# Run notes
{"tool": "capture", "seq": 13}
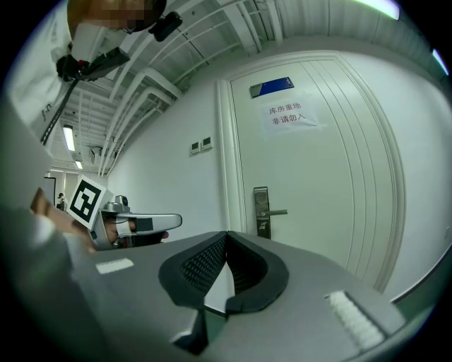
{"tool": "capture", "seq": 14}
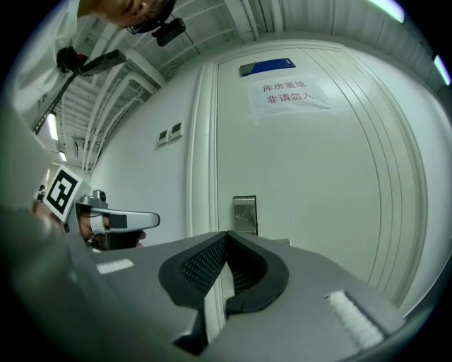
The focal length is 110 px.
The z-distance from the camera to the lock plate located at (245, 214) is 12 inches.
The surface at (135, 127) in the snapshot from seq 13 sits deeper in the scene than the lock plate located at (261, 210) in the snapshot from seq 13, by 28 inches.
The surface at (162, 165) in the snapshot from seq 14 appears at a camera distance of 19 inches.
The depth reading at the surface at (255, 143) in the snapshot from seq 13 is 22 inches.
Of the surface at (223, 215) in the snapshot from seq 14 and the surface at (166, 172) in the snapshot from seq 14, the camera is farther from the surface at (166, 172) in the snapshot from seq 14.
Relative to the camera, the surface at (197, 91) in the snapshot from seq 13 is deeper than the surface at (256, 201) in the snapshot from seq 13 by 12 inches.
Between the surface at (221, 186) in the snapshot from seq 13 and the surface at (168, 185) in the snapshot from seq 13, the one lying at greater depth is the surface at (168, 185) in the snapshot from seq 13.
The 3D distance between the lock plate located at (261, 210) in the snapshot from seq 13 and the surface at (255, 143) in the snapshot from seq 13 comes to 15 inches.
